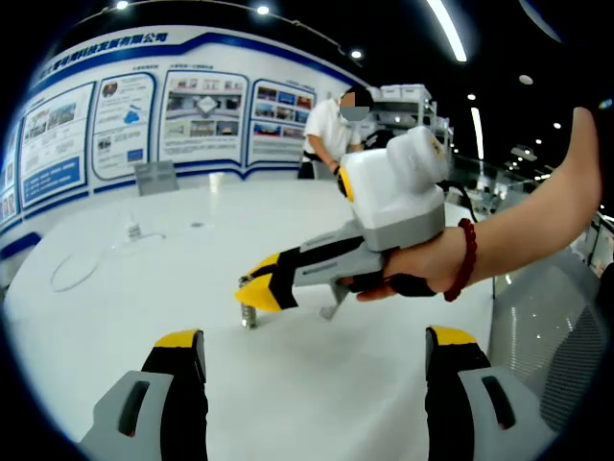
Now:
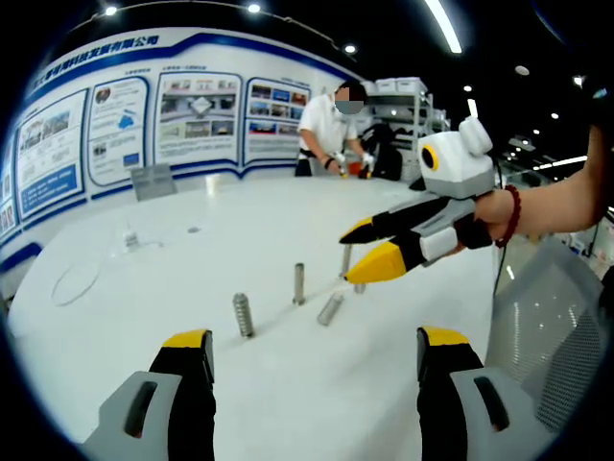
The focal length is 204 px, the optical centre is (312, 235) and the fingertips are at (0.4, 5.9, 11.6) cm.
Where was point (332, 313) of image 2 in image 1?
[333, 308]
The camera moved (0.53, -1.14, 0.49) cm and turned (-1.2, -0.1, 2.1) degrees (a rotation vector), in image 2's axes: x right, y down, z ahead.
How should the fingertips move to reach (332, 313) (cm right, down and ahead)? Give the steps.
Same point in image 1: (333, 308)
Lens distortion: small
With the camera's turn undone = (333, 308) rotated by (1.2, 0.1, -2.1) degrees = (336, 302)
Parallax in y = 302 - 313 = -11 px
Pixels from centre = 302 - 235 = 67 px
Depth = (focal length * move down - pixels from centre * move ahead) / parallax = (204 * (-1.14) - 67 * 0.49) / (-11) = (-232.56 - 32.83) / (-11) = -265.39 / (-11) = 24.1 cm
Right of the camera: about 2.5 cm
Down from the camera: about 9.7 cm
Offset = (right, down, depth) - fingertips = (2.5, 9.7, 24.1) - (0.4, 5.9, 11.6) = (2.1, 3.8, 12.5) cm
Between the fingers? no
